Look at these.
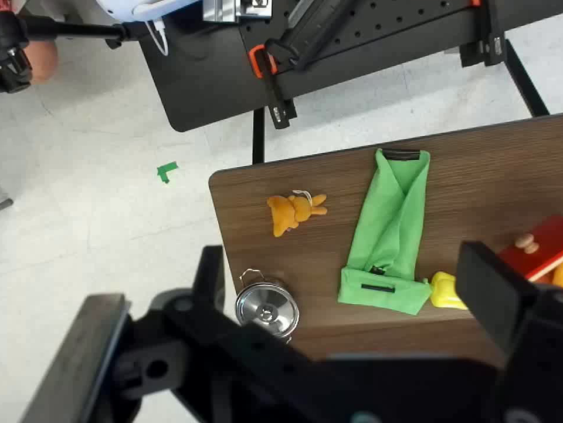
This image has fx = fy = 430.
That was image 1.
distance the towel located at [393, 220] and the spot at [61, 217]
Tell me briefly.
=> ~1.42 m
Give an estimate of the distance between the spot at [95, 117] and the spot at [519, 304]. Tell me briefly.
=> Estimated: 1.55 m.
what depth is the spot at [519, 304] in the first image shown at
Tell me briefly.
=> 0.13 m.
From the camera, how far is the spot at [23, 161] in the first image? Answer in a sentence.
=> The spot at [23, 161] in the first image sits about 1.57 m away.
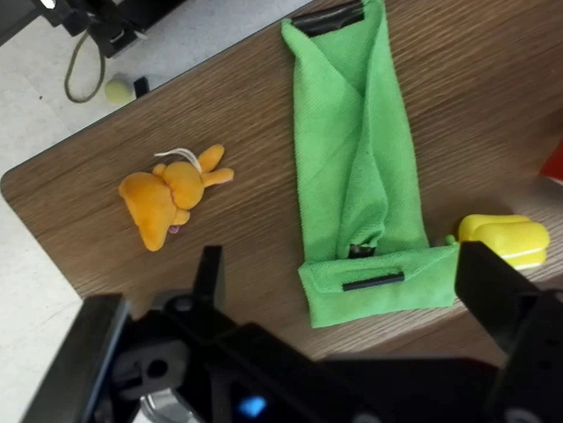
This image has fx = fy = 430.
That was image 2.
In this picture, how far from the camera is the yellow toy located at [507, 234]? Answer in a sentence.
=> The camera is 0.34 m from the yellow toy located at [507, 234].
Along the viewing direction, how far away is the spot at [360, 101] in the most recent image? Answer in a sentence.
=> The depth is 0.32 m.
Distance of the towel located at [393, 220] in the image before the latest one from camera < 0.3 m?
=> No
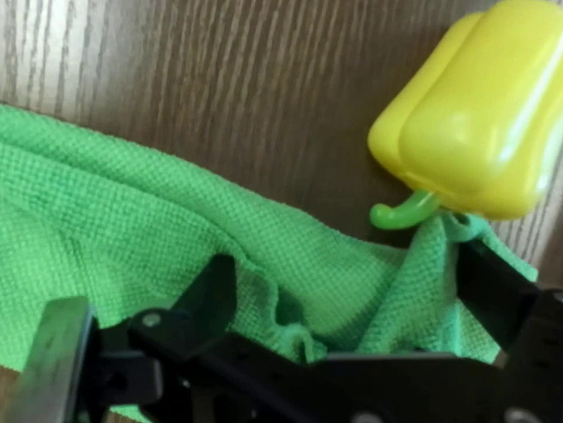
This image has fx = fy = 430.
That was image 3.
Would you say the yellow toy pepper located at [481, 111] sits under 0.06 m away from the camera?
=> No
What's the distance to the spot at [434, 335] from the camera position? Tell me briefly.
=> Maybe 0.14 m.
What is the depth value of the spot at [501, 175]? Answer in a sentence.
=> It's roughly 0.13 m from the lens.
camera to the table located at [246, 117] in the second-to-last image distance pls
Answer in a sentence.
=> The depth is 0.33 m.
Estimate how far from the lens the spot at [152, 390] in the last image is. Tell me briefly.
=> Roughly 0.10 m.
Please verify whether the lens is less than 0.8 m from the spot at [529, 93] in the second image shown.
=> Yes
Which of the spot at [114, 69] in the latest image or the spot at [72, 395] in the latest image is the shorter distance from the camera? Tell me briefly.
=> The spot at [72, 395] in the latest image, it seems.
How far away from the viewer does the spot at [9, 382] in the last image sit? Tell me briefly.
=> Depth: 0.16 m.
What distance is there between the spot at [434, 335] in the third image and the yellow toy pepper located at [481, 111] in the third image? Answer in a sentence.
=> My estimate is 0.07 m.
